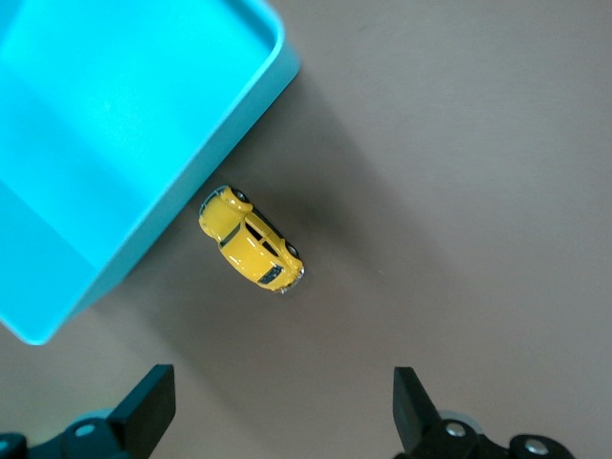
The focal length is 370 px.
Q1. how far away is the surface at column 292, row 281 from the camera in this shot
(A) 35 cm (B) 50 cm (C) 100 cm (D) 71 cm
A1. A

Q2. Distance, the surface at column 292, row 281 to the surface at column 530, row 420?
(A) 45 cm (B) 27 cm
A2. B

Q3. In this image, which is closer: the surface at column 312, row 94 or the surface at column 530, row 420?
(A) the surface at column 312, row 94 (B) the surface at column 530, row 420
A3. A

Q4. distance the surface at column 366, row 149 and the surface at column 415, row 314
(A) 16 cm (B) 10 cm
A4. A

